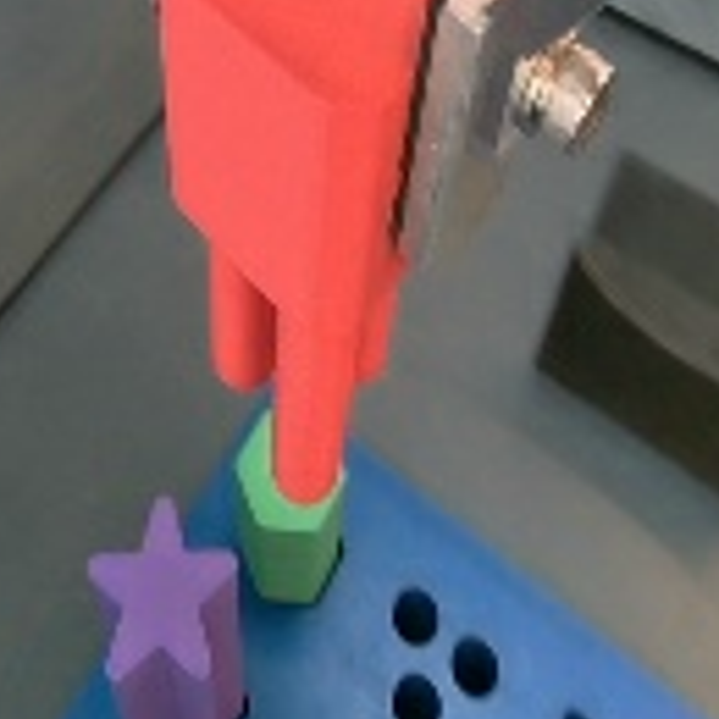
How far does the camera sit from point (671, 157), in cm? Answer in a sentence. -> From the lens, point (671, 157) is about 55 centimetres away.
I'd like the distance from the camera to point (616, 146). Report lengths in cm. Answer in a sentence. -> Seen from the camera, point (616, 146) lies at a depth of 55 centimetres.
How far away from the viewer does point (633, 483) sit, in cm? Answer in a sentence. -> Point (633, 483) appears at a camera distance of 46 centimetres.
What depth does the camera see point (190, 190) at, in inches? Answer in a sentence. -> Point (190, 190) appears at a camera distance of 6 inches.
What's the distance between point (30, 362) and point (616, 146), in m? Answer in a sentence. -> A string stretched from point (30, 362) to point (616, 146) would measure 0.37 metres.
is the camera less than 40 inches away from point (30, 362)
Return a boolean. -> True
